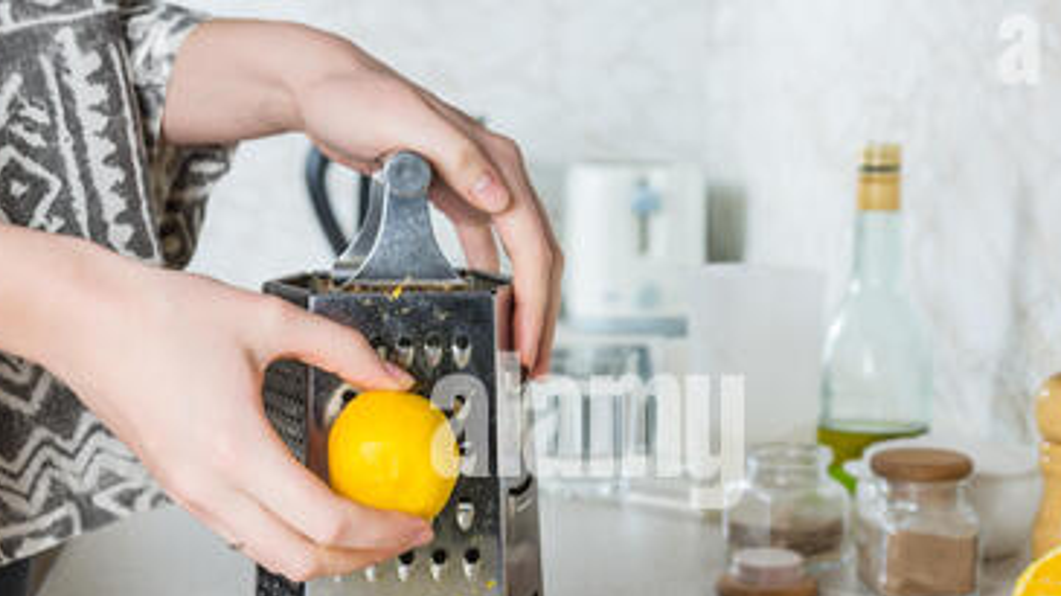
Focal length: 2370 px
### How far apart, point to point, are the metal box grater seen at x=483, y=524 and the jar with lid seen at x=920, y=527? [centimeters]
Approximately 28.6 centimeters.

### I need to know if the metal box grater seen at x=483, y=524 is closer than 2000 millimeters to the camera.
Yes.

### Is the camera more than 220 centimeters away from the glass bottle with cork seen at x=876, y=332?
No.

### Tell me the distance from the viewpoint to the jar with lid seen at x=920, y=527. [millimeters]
Approximately 1229 millimeters.

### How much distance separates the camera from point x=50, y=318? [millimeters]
Approximately 911 millimeters.

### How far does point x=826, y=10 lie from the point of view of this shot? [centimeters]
Approximately 169.3 centimeters.

